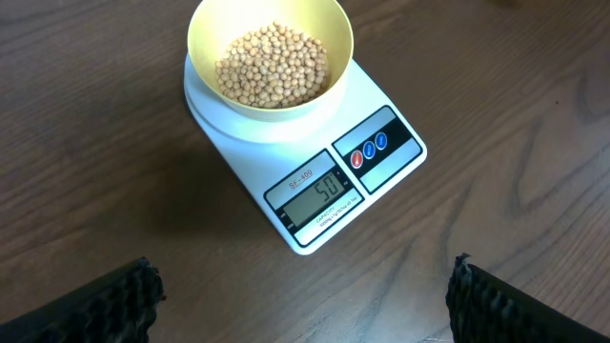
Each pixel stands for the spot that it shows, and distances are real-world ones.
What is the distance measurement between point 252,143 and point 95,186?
14.0 cm

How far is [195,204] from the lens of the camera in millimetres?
265

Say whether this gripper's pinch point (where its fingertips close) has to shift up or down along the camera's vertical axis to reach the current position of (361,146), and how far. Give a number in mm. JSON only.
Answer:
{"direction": "up", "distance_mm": 56}

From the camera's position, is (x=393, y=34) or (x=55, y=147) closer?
(x=55, y=147)

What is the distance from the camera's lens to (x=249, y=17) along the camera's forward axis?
26.0 cm

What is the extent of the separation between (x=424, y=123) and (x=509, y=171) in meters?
0.09

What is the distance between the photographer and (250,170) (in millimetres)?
255

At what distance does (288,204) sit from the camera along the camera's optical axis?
0.25 m

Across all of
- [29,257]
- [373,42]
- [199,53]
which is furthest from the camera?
[373,42]

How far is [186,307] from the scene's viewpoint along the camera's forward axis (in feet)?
0.79

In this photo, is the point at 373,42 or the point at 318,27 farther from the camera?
the point at 373,42

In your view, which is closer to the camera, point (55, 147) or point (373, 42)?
point (55, 147)

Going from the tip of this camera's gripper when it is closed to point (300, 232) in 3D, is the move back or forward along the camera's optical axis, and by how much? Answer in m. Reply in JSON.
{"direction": "forward", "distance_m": 0.153}

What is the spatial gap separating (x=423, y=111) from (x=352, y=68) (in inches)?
3.34

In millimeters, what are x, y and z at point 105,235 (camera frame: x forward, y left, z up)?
(252, 166, -52)

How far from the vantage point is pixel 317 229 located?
0.824 ft

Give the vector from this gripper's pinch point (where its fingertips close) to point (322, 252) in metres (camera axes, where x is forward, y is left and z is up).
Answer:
(0.166, -0.013, -0.034)

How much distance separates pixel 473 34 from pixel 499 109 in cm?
9.3

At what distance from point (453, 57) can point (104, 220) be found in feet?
1.22

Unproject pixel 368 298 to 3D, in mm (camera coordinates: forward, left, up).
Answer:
(253, -50, -104)

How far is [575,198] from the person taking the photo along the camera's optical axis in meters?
0.29

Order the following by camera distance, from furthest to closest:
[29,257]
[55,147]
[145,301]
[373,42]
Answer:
[373,42], [55,147], [29,257], [145,301]

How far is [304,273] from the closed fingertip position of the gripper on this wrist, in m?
0.17

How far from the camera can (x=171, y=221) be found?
0.851 feet

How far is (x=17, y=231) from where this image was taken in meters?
0.25

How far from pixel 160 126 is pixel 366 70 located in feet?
0.68

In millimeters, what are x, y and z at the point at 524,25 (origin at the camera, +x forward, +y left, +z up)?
(353, -250, 169)
